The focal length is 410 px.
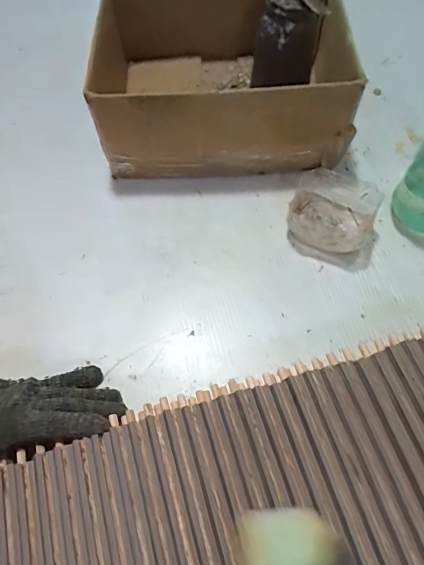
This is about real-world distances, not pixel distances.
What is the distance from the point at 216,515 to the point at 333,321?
0.806 ft

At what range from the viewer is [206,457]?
0.35 metres

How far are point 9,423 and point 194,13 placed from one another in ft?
1.88

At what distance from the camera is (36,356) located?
0.46 meters

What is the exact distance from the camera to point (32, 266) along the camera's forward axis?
515 mm

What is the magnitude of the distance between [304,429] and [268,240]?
245 millimetres

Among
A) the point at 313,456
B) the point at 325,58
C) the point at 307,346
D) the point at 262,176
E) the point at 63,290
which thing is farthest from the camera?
the point at 325,58

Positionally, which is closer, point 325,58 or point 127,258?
point 127,258

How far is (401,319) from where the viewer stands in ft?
1.54

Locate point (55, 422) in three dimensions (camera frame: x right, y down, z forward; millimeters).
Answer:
(-141, 127, 361)

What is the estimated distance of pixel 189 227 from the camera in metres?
0.54

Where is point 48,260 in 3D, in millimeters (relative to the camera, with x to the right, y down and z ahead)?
(-205, -27, 520)

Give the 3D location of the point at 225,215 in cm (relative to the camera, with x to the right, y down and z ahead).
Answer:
(1.7, -8.7, 54.7)

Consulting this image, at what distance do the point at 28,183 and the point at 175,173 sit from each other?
20.7 cm

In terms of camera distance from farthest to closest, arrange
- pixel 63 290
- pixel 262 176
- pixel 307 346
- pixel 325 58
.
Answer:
pixel 325 58, pixel 262 176, pixel 63 290, pixel 307 346

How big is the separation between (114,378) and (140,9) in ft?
1.55

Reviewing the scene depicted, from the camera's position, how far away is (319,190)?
53.2 centimetres

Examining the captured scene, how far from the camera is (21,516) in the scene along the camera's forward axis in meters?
0.34

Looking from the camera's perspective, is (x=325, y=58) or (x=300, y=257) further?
(x=325, y=58)

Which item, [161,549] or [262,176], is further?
[262,176]

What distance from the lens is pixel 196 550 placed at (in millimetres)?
318

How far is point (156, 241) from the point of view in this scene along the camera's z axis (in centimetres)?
52.7

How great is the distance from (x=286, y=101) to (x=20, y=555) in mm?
505
